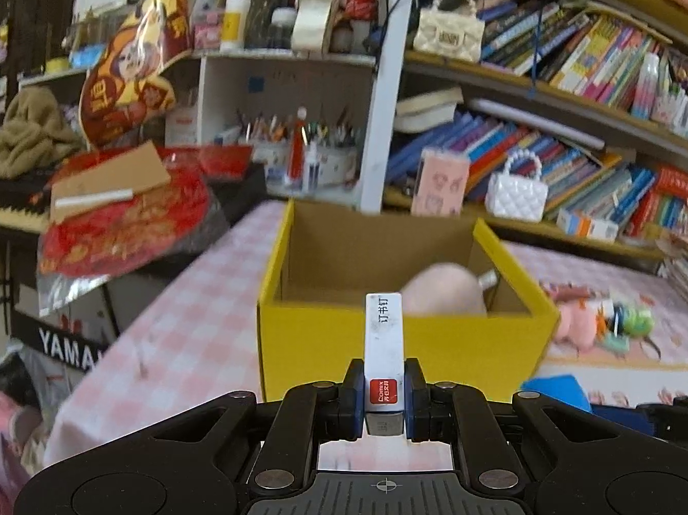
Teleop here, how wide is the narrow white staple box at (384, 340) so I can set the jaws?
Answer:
Roughly 1.4 centimeters
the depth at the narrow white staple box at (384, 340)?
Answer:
Roughly 13.8 centimeters
